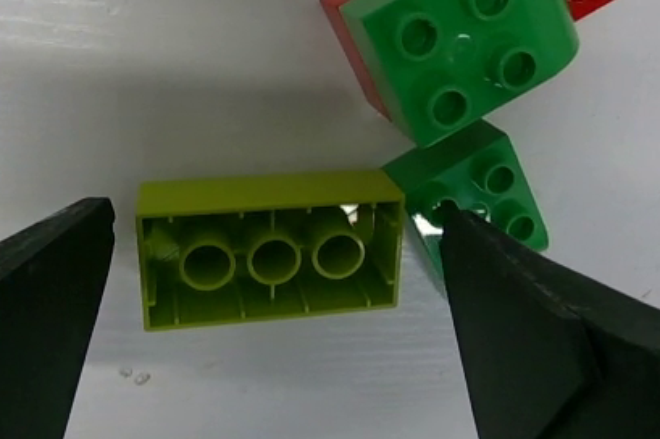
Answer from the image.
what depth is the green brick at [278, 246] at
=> 157 mm.
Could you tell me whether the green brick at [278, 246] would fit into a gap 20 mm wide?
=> Nope.
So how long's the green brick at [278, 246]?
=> 63 mm.
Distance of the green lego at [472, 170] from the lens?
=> 157 mm.
